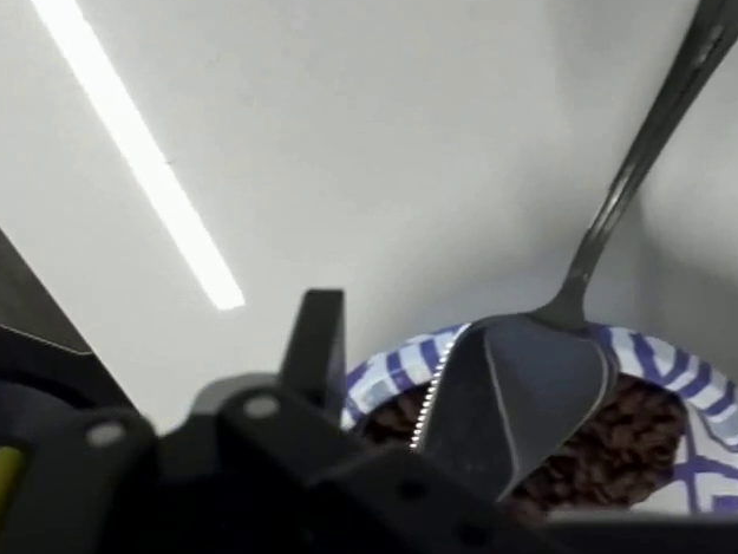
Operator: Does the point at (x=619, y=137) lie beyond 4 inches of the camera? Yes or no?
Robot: Yes.
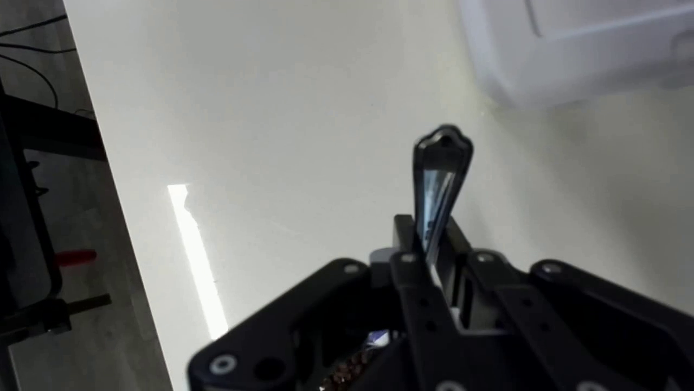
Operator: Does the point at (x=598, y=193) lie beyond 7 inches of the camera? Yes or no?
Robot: Yes.
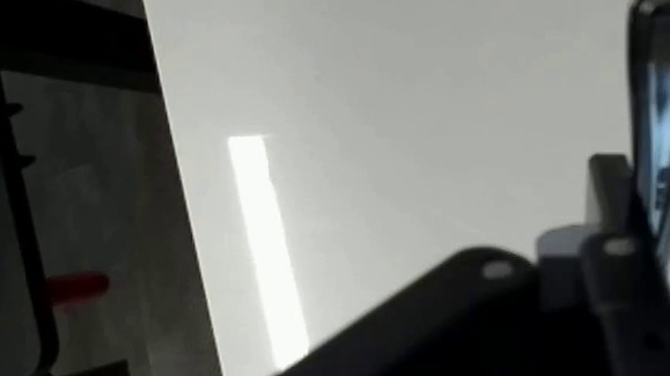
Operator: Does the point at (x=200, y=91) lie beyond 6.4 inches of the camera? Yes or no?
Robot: Yes.
